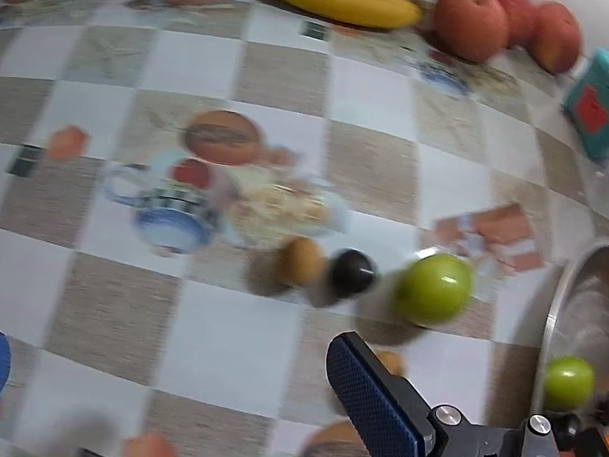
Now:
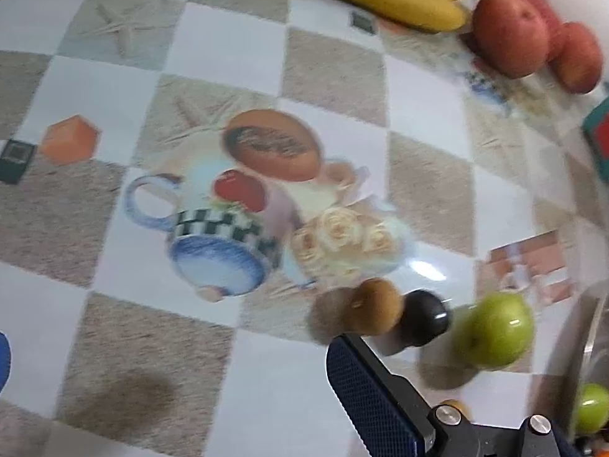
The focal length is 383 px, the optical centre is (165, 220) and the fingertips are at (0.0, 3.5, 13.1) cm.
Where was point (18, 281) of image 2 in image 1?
[24, 245]
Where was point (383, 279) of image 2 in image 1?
[303, 237]
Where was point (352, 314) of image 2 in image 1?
[277, 266]
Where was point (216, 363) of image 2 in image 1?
[165, 305]
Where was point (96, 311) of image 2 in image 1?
[77, 265]
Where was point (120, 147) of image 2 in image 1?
[102, 146]
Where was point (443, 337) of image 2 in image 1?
[375, 294]
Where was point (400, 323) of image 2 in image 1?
[329, 278]
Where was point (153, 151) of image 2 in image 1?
[127, 148]
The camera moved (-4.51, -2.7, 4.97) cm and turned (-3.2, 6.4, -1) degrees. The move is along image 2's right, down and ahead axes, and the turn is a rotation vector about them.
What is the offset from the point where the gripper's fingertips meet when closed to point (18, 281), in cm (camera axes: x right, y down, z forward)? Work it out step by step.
In image 1: (24, 245)
Lens distortion: small
With the camera's turn undone = (24, 245) rotated by (3.2, -6.4, 1) degrees = (-27, 221)
Shift in y = 221 - 281 = -60 px
Pixels from centre = 221 - 220 = 1 px
Depth = (focal length · move down - pixels from centre · move ahead) / shift = (383 · (-2.7) - 1 · 4.97) / (-60) = (-1034.1 - 4.97) / (-60) = -1039.07 / (-60) = 17.3 cm
Right of the camera ≈ -7.0 cm
Down from the camera ≈ 2.9 cm
From the fingertips = (right, down, depth) - fingertips = (-7.0, 2.9, 17.3) - (0.0, 3.5, 13.1) = (-7.0, -0.6, 4.2) cm
Between the fingers? no
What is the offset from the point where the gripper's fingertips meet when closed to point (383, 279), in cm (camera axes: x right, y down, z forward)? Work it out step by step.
In image 1: (303, 237)
Lens distortion: too large to triangulate
Depth by eye ≈ 14.6 cm
Right of the camera ≈ 9.5 cm
Down from the camera ≈ 2.6 cm
From the fingertips = (right, down, depth) - fingertips = (9.5, 2.6, 14.6) - (0.0, 3.5, 13.1) = (9.5, -0.9, 1.5) cm
Between the fingers? no
